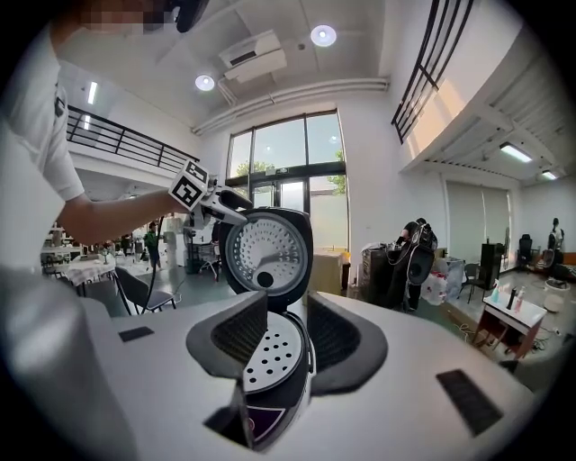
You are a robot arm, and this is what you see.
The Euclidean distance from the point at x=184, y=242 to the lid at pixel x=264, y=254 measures 4.55 metres.
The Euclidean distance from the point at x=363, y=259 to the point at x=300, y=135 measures 3.48 metres.
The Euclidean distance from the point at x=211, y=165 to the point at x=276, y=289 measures 4.87 metres.
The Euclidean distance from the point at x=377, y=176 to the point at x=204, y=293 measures 4.13 metres.
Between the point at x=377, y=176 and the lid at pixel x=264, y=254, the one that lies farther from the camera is the point at x=377, y=176.
